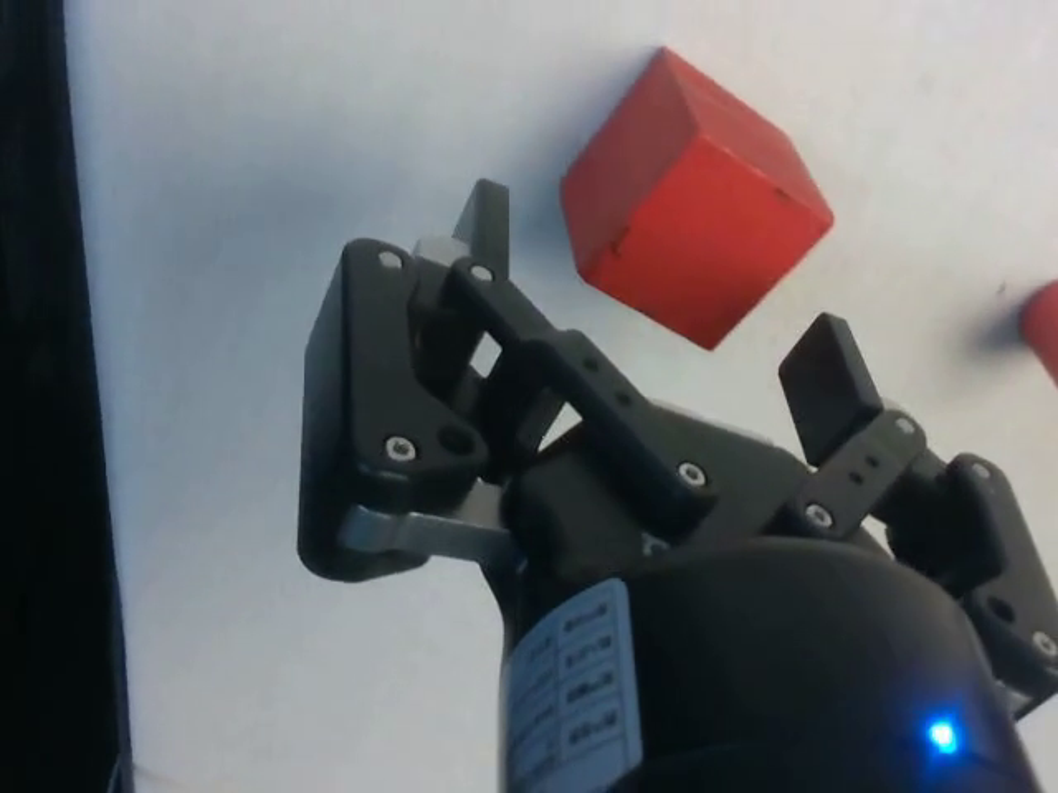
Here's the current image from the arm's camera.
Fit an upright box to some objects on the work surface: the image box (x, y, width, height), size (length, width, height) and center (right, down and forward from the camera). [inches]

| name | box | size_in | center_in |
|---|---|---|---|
| red cube | [562, 50, 271, 299] | [2.0, 1.9, 2.0] | [1.7, -2.2, 11.1] |

